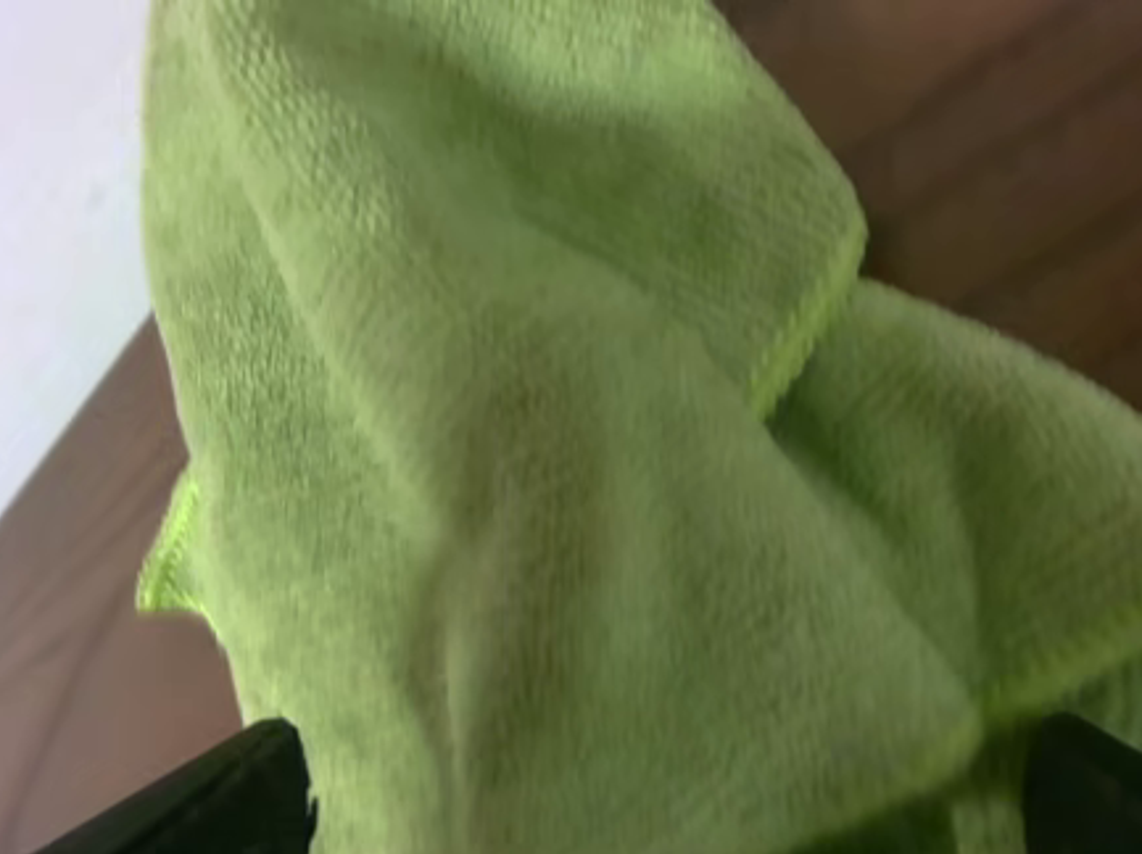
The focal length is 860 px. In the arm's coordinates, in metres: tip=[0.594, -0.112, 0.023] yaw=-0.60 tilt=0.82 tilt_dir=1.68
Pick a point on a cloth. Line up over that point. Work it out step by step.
Cloth: at (665, 544)
Spot straight below the gripper: (652, 784)
Error right in the image ≈ 0.005 m
Error up in the image ≈ 0.026 m
Image right, in the arm's axes = (cos(yaw), sin(yaw)) = (cos(-0.60), sin(-0.60)) = (0.825, -0.565)
Image up, in the arm's axes = (-sin(yaw), cos(yaw)) = (0.565, 0.825)
Move = error right · image right + error up · image up = 0.005 · (0.825, -0.565) + 0.026 · (0.565, 0.825) = (0.019, 0.019) m
Goal = tip + move = (0.594, -0.112) + (0.019, 0.019) = (0.613, -0.093) m
Distance to move = √(0.019² + 0.019²) = 0.027 m
Lined up to begin with (within 0.02 m)? 0.027 ≥ 0.02, so no
